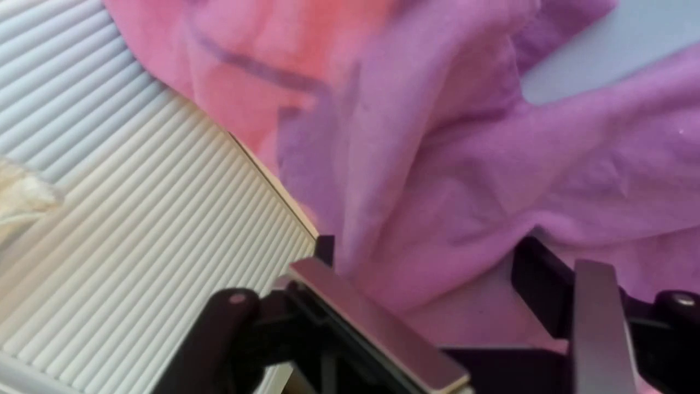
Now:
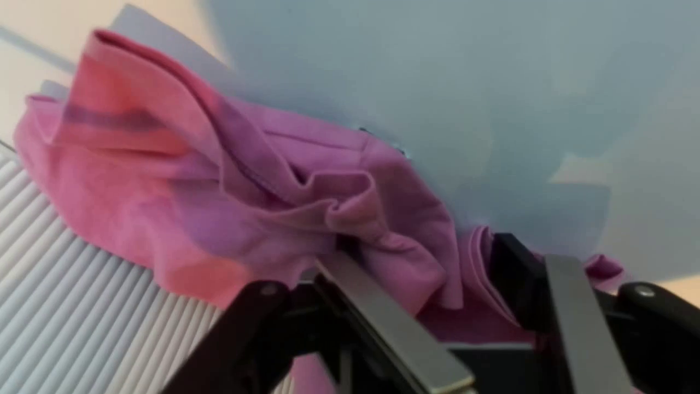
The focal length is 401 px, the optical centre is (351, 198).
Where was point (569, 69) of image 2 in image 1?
out of view
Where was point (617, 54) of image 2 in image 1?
out of view
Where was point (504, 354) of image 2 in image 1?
on the gripper
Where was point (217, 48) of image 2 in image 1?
out of view
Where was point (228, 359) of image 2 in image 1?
on the gripper
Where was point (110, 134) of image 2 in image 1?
out of view
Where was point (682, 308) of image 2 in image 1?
on the gripper
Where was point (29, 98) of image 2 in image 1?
out of view
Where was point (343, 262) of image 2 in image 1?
on the gripper
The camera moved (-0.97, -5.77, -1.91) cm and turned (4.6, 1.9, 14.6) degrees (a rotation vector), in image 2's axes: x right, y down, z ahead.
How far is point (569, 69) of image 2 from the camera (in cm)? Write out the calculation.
Same point in image 1: out of view, so can't triangulate
Estimated depth ≈ 10.9 cm
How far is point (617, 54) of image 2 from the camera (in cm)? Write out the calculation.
Same point in image 1: out of view, so can't triangulate
Estimated depth ≈ 10.4 cm
